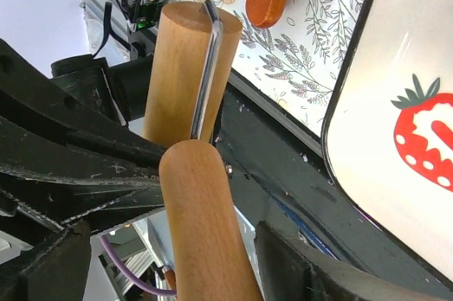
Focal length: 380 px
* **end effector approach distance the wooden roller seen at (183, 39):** 77 mm
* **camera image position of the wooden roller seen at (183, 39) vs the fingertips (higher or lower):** higher
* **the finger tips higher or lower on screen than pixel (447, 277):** higher
